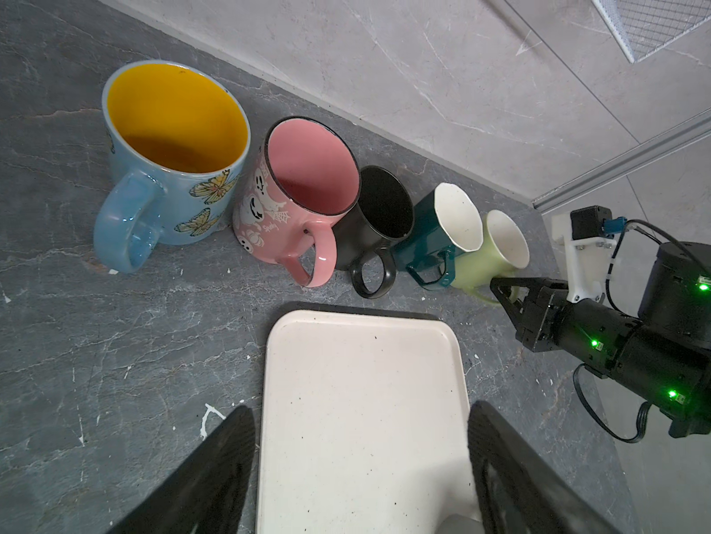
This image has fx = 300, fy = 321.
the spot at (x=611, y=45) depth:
42.0 centimeters
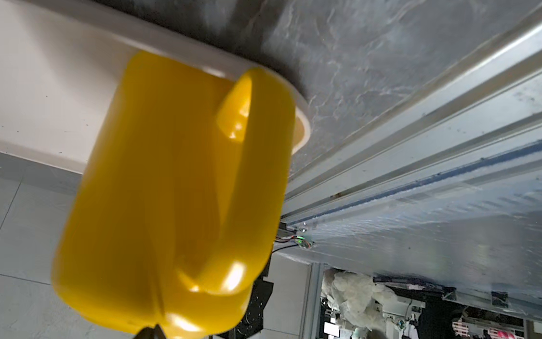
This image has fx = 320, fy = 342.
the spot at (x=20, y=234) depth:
69.8 centimeters
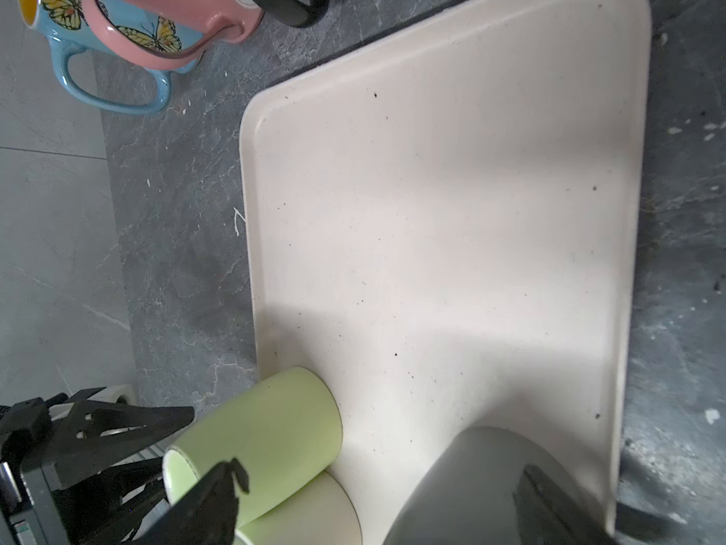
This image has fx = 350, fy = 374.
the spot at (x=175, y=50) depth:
31.9 centimeters
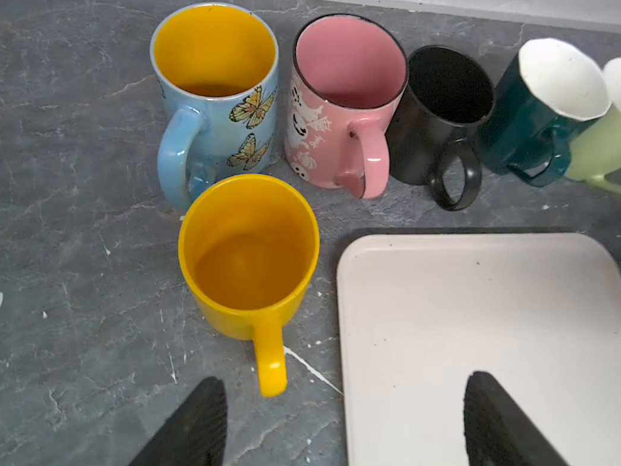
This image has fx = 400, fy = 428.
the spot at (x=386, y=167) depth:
26.3 centimeters
